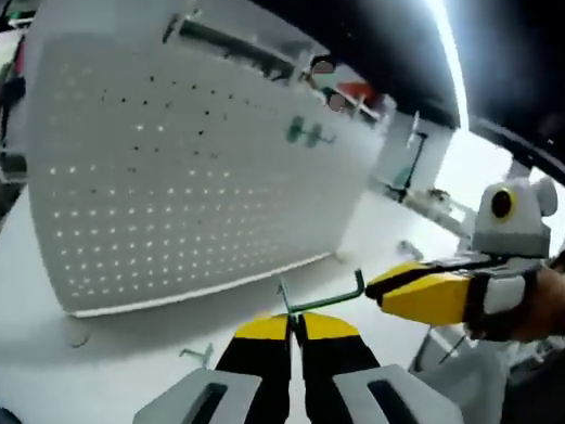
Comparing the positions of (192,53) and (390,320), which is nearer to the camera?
(192,53)

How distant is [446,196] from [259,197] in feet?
13.600

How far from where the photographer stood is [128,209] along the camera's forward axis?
0.237 meters

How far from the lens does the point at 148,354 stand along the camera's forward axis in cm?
24.1

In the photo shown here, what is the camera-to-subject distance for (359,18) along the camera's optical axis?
7.056 feet

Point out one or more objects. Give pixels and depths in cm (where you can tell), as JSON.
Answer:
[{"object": "green wire hook assembly", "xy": [324, 304]}, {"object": "loose green hook", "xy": [196, 352], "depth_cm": 27.6}, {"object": "white table", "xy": [62, 396]}, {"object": "white perforated mounting plate", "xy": [181, 179], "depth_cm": 27.1}]

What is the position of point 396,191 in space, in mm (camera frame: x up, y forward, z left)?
(203, 2120, -1145)

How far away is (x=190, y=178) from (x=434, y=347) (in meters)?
0.906

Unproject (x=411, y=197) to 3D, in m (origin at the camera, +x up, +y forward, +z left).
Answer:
(0.194, 2.956, -1.857)

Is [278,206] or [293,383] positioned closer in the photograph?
[293,383]

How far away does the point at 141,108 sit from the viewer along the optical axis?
7.63 inches

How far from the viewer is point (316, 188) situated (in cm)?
47.2

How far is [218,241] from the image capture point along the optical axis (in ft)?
1.193

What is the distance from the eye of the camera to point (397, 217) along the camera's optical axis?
1385 mm

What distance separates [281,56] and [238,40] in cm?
58.6

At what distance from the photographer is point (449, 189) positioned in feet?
13.388

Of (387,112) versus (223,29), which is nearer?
(223,29)

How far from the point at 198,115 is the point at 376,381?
11.12 inches
